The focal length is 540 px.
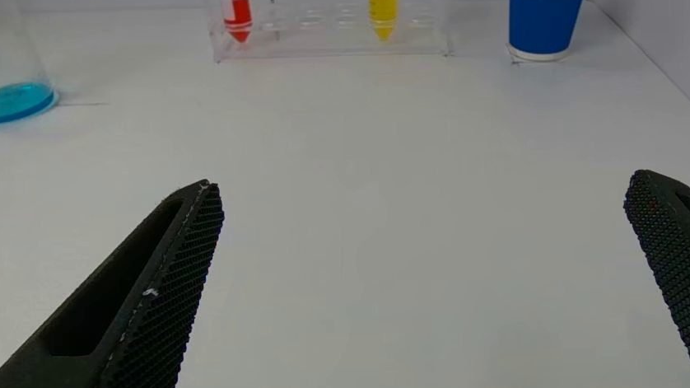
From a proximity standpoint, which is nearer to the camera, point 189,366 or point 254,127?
point 189,366

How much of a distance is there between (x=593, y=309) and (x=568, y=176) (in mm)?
121

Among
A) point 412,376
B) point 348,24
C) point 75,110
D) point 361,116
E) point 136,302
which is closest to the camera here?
point 136,302

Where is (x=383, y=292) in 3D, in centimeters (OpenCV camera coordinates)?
(2.2, 5.4, 29.3)

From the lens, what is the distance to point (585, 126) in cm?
41.7

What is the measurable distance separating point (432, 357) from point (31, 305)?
222 millimetres

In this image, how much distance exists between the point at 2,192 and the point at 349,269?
0.264m

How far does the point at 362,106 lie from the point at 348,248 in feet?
0.585

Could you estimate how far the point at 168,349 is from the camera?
95mm

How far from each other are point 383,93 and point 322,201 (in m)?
0.161

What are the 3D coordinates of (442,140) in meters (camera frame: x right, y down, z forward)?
(0.076, -0.041, 0.413)

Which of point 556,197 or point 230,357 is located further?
point 556,197

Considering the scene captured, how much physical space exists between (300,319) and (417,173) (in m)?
0.148

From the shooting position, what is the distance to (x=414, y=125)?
0.434 metres

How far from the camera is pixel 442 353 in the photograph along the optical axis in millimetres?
258

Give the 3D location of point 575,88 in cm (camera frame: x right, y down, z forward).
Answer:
(20.6, -9.4, 46.9)

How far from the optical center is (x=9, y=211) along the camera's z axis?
37.8 centimetres

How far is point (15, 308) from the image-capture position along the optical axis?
0.304m

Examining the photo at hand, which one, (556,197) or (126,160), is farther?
(126,160)

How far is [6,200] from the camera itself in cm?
38.9

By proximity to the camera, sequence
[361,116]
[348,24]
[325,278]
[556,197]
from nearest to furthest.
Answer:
[325,278], [556,197], [361,116], [348,24]

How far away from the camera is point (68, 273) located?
0.325m

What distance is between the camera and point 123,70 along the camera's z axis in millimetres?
556
